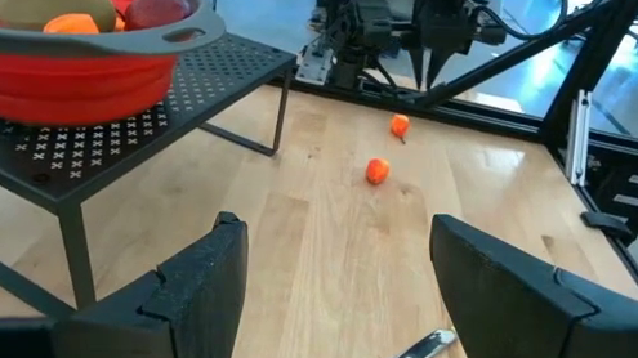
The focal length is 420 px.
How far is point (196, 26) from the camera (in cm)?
26.6
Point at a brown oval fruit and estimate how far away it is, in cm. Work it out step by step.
Location: (160, 7)
Edge pixels: (126, 12), (186, 0)
Apparent size = √((186 - 126)² + (12 - 0)²) = 61 px
Real size ≈ 4.2 cm
Depth = focal length × real size / apparent size = 420 × 4.2 / 61 = 28.9 cm
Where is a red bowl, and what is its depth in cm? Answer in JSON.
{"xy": [62, 80], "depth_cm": 24.3}
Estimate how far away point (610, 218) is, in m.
0.547
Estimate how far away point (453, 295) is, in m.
0.094
